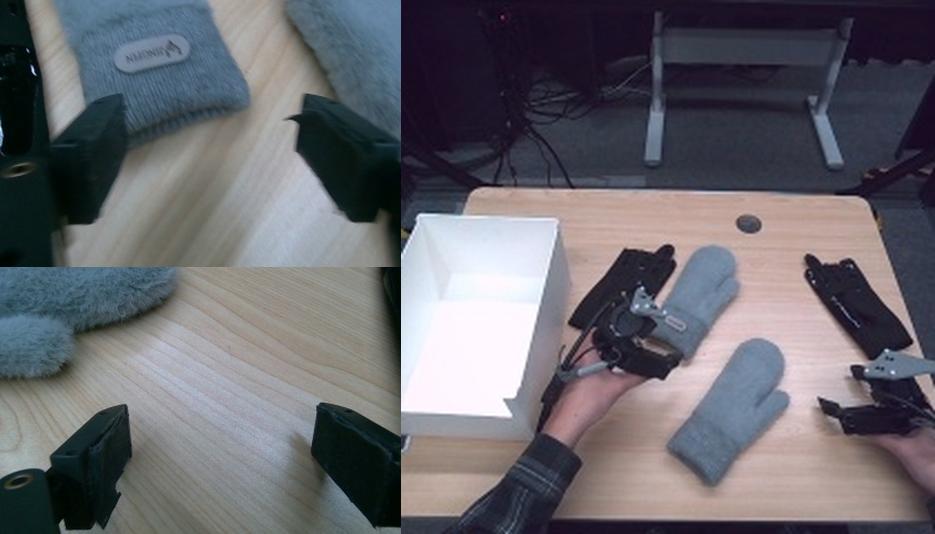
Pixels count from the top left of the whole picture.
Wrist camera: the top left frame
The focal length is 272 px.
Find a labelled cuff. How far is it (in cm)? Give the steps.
Location: (155, 74)
Edges: (85, 96), (227, 48)
Size in pixels = sqrt((227 - 85)**2 + (96 - 48)**2) = 150 px
True size ~ 8.1 cm
Distance = focal length * true size / size in pixels = 272 * 8.1 / 150 = 14.7 cm
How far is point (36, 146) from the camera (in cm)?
13.8
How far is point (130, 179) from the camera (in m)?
0.143
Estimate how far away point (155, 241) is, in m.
0.133
